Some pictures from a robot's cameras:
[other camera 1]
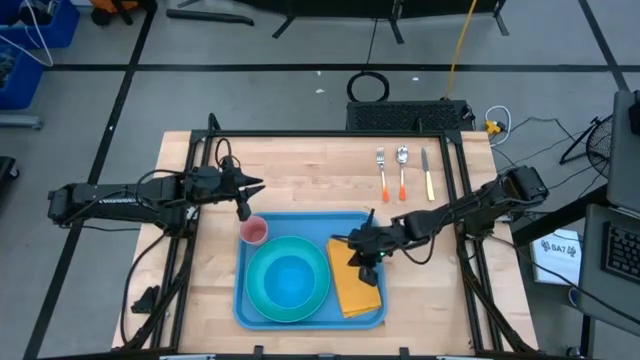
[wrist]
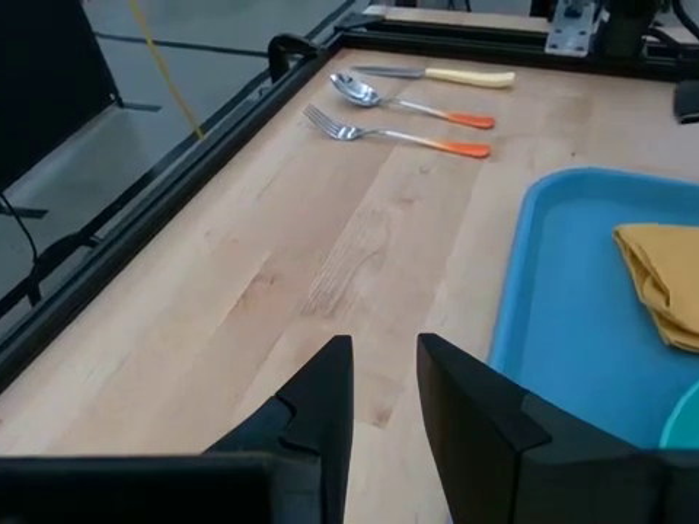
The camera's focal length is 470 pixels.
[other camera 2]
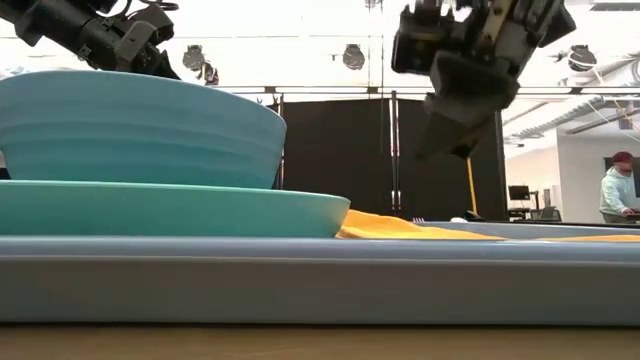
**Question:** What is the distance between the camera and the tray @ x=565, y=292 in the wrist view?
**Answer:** 14.1 inches

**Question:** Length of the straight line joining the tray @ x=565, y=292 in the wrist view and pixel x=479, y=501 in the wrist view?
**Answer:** 12.7 inches

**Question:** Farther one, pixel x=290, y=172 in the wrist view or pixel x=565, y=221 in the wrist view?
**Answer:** pixel x=290, y=172 in the wrist view

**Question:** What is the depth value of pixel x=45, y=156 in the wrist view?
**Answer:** 89.2 inches

